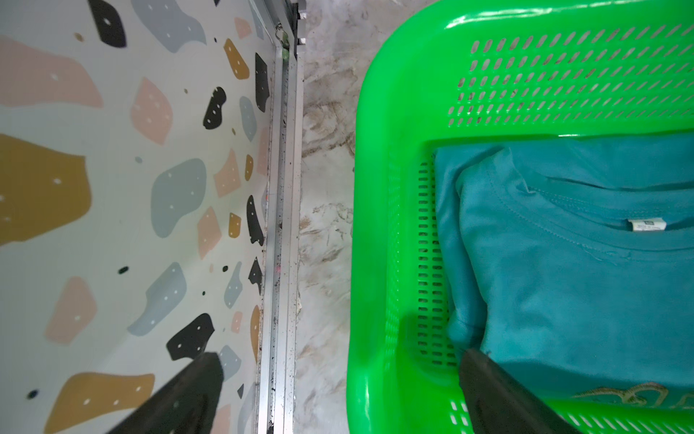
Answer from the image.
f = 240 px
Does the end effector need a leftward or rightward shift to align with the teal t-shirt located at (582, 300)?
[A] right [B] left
A
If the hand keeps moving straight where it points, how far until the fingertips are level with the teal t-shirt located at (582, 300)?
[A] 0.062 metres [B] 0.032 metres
A
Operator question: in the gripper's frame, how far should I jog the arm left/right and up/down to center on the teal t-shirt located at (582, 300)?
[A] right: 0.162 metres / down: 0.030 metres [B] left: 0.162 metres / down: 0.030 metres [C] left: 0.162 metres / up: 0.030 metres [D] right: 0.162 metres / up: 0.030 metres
A
